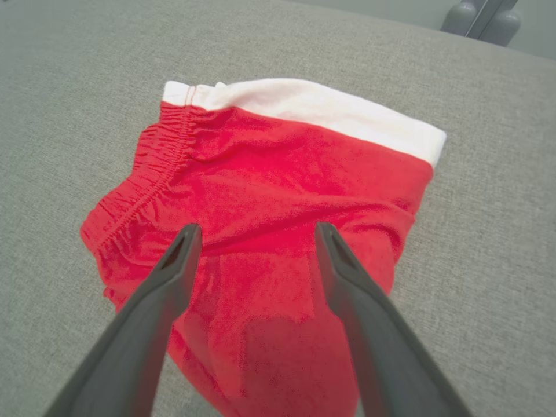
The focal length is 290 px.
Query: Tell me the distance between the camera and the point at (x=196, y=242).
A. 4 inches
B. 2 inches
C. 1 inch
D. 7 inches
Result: A
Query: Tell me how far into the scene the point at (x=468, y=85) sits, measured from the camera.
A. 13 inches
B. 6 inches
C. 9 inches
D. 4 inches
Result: C
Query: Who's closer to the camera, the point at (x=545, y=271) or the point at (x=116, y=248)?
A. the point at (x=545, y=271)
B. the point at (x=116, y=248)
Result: B
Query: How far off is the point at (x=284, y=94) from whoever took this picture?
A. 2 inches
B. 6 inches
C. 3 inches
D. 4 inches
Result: B
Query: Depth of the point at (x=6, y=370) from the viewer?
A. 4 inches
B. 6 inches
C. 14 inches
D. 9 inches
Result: B
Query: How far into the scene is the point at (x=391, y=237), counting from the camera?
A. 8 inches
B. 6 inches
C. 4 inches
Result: B
